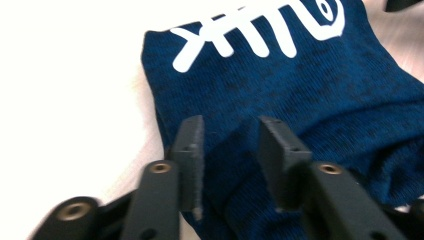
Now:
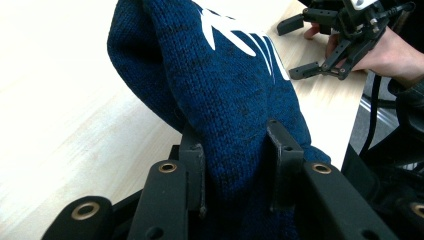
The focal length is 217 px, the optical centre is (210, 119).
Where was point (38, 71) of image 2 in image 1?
[30, 21]
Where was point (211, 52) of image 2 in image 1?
moved
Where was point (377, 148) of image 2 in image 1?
out of view
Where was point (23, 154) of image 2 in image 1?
out of view
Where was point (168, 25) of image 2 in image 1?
moved
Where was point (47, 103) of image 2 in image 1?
[35, 58]
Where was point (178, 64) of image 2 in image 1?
moved
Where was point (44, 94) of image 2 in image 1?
[33, 48]
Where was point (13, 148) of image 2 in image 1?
out of view
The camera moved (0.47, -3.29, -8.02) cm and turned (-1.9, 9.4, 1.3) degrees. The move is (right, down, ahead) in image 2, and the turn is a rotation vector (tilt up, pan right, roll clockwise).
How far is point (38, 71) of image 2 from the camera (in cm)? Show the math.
In image 1: (30, 21)
Lens distortion: small
With the camera's turn undone = (30, 21) rotated by (1.9, -9.4, -1.3) degrees = (-47, -1)
Disparity in x = -47 − 38 = -85 px
Pixels from centre = -47 − 210 = -257 px
Depth = (focal length × move right − pixels from centre × move ahead) / disparity = (217 × 0.47 − (-257) × (-8.02)) / (-85) = (101.99 − 2061.14) / (-85) = -1959.15 / (-85) = 23.0 cm
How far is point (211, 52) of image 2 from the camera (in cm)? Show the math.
In image 1: it moved, so can't triangulate
Estimated depth ≈ 8.6 cm
